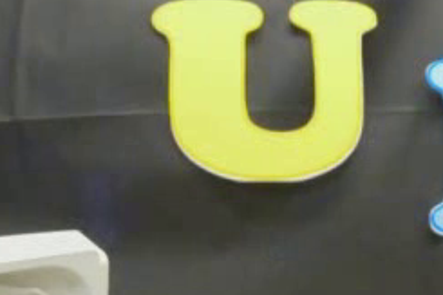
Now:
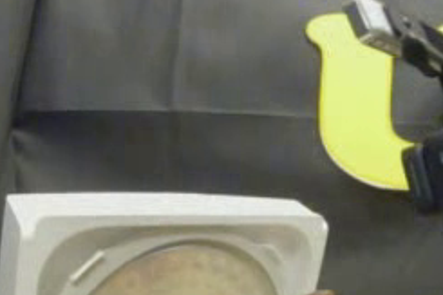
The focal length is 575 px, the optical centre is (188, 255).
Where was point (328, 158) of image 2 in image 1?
[180, 154]
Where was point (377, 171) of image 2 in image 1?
[234, 162]
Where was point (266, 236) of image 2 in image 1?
[30, 280]
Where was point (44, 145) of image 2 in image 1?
out of view
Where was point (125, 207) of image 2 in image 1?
out of view
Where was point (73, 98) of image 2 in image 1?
out of view
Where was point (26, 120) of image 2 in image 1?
out of view
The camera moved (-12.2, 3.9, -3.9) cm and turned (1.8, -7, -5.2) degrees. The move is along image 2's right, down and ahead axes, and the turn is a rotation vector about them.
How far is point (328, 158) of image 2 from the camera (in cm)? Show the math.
In image 1: (180, 154)
Lens distortion: too large to triangulate
Estimated depth ≈ 92.3 cm
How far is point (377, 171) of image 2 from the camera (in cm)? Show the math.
In image 1: (234, 162)
Lens distortion: too large to triangulate
Estimated depth ≈ 90.6 cm
